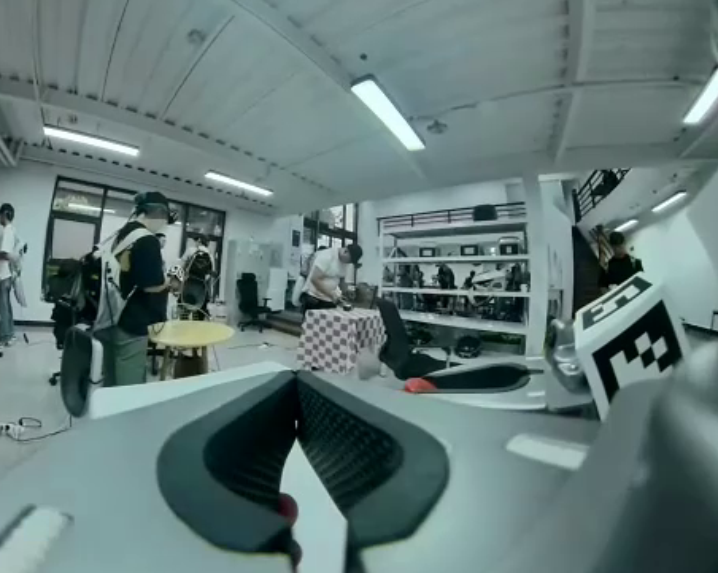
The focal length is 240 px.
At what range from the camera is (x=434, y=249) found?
11.495ft

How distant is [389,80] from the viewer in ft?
5.821

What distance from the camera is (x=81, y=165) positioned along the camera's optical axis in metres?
1.925

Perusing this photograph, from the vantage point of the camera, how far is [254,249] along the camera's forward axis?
493.3cm

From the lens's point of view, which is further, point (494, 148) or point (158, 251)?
point (494, 148)

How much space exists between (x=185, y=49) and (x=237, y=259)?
3.997 m

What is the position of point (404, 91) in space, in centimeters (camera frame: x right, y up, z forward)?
(53.5, 184.6, 192.3)

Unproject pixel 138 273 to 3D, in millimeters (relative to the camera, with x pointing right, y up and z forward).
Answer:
(-1075, 37, 873)

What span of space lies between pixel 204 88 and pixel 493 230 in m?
3.893

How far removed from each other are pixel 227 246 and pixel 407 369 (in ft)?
14.664

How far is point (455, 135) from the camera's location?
2672 millimetres

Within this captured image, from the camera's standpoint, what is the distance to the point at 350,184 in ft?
14.225

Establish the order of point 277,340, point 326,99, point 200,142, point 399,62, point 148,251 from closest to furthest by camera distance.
point 148,251, point 399,62, point 326,99, point 200,142, point 277,340

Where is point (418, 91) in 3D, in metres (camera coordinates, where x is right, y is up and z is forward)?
(0.674, 1.835, 1.916)

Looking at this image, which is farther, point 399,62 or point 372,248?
point 372,248

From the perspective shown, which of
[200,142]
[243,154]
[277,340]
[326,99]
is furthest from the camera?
[277,340]

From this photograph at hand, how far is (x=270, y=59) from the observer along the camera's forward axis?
138.9 cm

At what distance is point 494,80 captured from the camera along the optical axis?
169.8cm

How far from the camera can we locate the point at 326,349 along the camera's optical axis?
2419 millimetres

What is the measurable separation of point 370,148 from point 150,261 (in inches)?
119.57

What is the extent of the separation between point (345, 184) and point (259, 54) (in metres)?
3.057

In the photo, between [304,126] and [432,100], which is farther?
[304,126]

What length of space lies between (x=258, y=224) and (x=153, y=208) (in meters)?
4.342
